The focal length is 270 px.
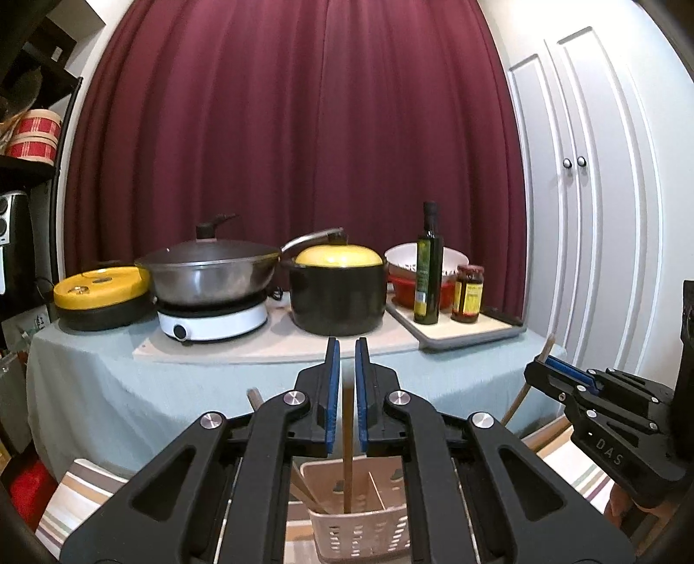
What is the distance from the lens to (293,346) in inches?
19.82

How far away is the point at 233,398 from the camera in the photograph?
0.374 meters

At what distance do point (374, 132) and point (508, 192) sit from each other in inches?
20.48

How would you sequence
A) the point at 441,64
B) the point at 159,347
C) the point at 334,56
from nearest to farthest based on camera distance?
the point at 159,347 < the point at 334,56 < the point at 441,64

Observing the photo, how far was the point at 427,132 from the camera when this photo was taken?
840 millimetres

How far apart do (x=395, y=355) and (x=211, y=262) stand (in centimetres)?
37.5

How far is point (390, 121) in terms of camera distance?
0.835 m

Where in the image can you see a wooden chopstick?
[347,456]

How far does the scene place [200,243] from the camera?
0.481m

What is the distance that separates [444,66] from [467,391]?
1.172m

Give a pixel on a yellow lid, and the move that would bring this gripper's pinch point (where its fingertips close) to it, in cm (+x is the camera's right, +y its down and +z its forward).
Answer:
[338,256], offset (-1.8, -8.3, 39.8)

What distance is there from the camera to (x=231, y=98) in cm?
72.1

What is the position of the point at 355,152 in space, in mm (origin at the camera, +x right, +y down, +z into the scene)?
(25, -429, 826)

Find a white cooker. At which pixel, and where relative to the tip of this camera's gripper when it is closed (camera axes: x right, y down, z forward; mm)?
(224, 325), offset (-229, 48, 326)

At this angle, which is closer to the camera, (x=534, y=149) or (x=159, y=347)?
(x=159, y=347)

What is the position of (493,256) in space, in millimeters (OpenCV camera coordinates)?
(524, -87, 856)

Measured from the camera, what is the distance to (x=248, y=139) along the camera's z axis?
755mm

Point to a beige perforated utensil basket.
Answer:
[360, 534]

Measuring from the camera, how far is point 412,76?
2.592 feet

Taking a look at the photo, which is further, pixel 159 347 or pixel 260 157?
pixel 260 157

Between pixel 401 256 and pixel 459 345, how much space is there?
0.319 metres
